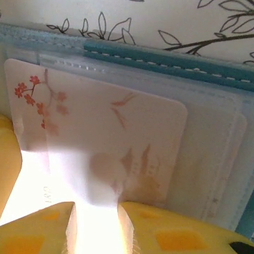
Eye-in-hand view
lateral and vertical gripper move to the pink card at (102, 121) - right: 0.00 m and up: 0.03 m
